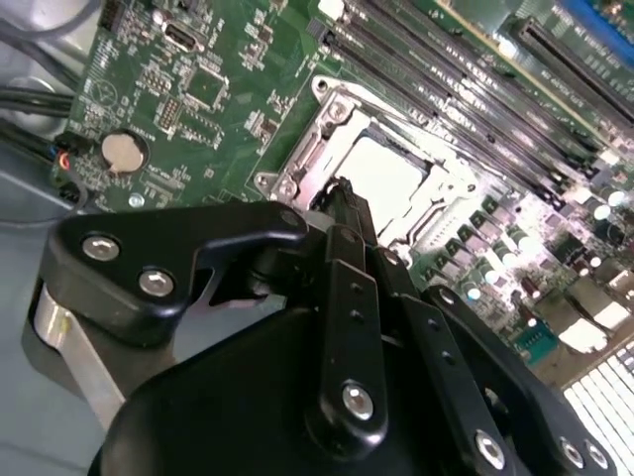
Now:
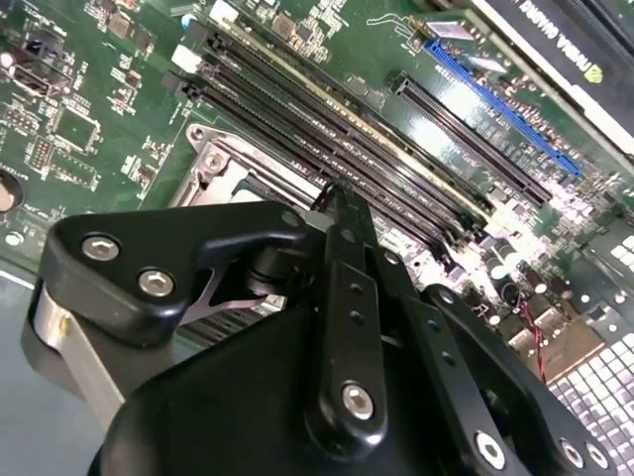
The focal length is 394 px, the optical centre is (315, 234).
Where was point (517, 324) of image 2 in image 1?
[613, 268]
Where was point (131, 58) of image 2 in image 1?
[265, 12]
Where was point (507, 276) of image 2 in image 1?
[606, 218]
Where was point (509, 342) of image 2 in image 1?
[608, 285]
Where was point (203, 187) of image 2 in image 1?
[325, 138]
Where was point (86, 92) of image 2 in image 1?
[220, 49]
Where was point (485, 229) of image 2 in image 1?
[593, 167]
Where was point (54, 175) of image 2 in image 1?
[180, 134]
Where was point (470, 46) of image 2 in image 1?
out of view
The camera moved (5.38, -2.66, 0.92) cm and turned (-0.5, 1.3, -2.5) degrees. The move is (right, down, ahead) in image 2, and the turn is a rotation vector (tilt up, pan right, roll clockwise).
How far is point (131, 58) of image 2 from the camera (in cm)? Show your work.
Same point in image 1: (265, 12)
Lens distortion: small
Without the rotation = (265, 12) rotated by (0.5, -1.3, 2.5) degrees = (266, 5)
Parallax in x = 266 - 131 = 135 px
Pixels from centre = 266 - 315 = -49 px
Depth = (focal length × move right - pixels from centre × move ahead) / parallax = (394 × 5.38 - (-49) × 0.92) / 135 = (2119.72 - (-45.08)) / 135 = 2164.8 / 135 = 16.0 cm
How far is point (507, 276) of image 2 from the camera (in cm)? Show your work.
Same point in image 1: (606, 218)
Lens distortion: small
Without the rotation = (606, 218) rotated by (0.5, -1.3, 2.5) degrees = (593, 227)
Parallax in x = 593 - 507 = 86 px
Pixels from centre = 593 - 315 = 278 px
Depth = (focal length × move right - pixels from centre × move ahead) / parallax = (394 × 5.38 - 278 × 0.92) / 86 = (2119.72 - 255.76) / 86 = 1863.96 / 86 = 21.7 cm
